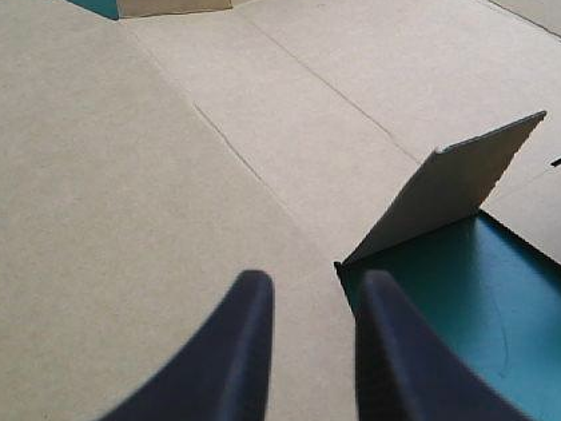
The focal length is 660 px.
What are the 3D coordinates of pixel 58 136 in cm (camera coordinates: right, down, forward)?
(-13.9, -4.6, 41.7)

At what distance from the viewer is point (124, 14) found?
1.701ft

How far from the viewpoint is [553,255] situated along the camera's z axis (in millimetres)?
339

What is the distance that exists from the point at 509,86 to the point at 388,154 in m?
0.115

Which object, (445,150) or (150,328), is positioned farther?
(150,328)

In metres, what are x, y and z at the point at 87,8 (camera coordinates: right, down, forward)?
(-0.157, -0.164, 0.531)

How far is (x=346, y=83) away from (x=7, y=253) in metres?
0.240

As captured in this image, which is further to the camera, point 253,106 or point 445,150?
point 253,106

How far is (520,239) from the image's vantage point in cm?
34.9

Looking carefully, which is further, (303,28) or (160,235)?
(303,28)

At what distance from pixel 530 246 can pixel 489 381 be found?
0.279 feet

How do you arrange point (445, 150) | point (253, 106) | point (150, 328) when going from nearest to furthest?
point (445, 150)
point (150, 328)
point (253, 106)

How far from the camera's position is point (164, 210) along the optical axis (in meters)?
0.369

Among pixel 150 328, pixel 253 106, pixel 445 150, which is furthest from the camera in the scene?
pixel 253 106

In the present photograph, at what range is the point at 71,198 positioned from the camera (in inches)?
14.90

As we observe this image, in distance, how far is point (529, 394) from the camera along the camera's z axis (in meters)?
0.288

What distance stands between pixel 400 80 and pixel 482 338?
0.209 metres

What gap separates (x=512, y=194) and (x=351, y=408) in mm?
161

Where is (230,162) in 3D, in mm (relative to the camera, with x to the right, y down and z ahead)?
(-30, -29, 398)

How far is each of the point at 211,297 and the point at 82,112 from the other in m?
0.179

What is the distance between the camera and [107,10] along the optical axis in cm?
53.1

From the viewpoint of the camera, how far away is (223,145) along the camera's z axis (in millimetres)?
410

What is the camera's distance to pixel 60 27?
510 millimetres
